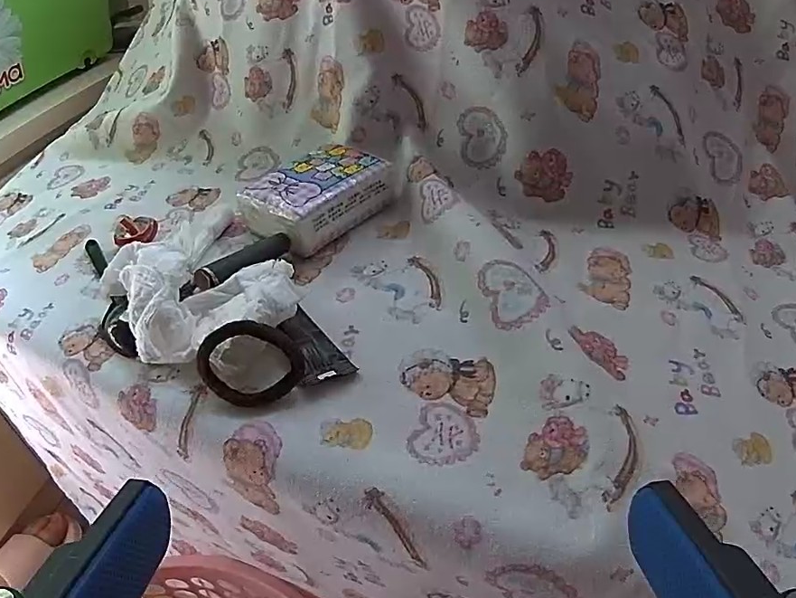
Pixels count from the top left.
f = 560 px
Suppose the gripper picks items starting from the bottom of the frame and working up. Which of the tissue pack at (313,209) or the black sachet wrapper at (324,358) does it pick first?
the black sachet wrapper
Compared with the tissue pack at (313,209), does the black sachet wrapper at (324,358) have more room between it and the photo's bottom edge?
no
